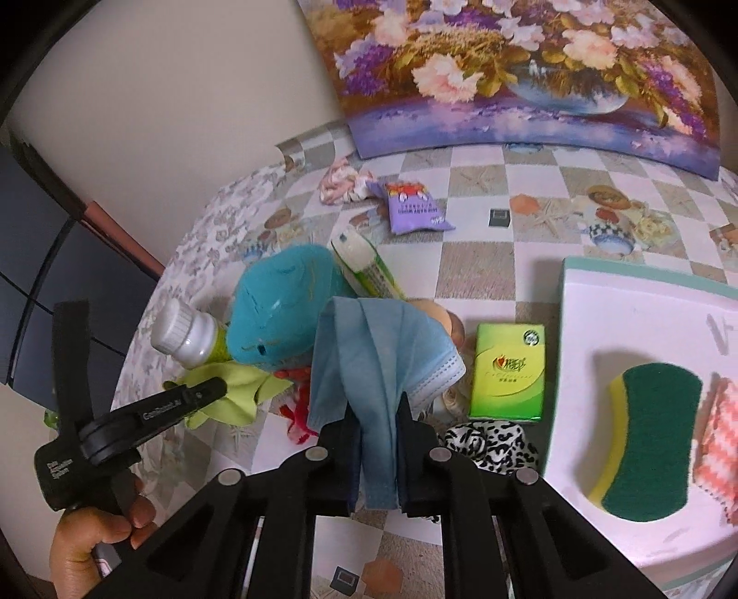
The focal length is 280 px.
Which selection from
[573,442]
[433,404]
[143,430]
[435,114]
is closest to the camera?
[143,430]

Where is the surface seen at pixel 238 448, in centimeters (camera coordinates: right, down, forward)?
(-13.2, 12.1, 23.4)

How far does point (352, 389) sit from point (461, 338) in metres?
0.12

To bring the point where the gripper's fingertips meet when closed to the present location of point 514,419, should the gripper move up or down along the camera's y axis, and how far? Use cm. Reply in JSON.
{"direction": "down", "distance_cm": 2.0}

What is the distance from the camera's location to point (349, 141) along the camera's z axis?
15.60 inches

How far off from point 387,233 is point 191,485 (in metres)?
0.36

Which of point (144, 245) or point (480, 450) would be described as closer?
point (480, 450)

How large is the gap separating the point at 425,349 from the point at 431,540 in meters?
0.13

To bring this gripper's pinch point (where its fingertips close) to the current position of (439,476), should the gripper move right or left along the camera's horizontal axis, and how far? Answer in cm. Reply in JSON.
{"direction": "right", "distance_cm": 1.7}

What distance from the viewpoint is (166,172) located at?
1.970ft

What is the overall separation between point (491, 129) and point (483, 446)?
1.167 ft

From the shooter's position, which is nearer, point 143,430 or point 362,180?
point 143,430

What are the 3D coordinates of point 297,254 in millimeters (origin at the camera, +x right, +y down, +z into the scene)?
(-51, -47, 180)

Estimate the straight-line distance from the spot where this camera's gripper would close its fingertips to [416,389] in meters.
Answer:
0.02

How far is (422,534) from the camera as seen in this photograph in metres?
0.15

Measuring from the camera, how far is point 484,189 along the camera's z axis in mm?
260

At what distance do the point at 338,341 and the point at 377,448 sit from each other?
0.151 feet

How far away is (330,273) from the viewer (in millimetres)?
173

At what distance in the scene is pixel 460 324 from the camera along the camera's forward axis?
21.0 cm

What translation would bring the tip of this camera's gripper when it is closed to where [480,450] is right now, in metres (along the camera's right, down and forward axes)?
(0.062, 0.037, 0.017)

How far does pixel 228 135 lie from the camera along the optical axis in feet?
1.56

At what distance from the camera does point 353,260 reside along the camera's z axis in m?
0.19

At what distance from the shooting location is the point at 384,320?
4.87 inches

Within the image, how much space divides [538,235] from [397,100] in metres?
0.26

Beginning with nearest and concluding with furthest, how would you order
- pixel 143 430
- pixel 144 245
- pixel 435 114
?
pixel 143 430, pixel 435 114, pixel 144 245

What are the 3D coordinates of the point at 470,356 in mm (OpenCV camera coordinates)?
(70, 23, 196)

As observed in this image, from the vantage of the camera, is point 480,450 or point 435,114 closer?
point 480,450
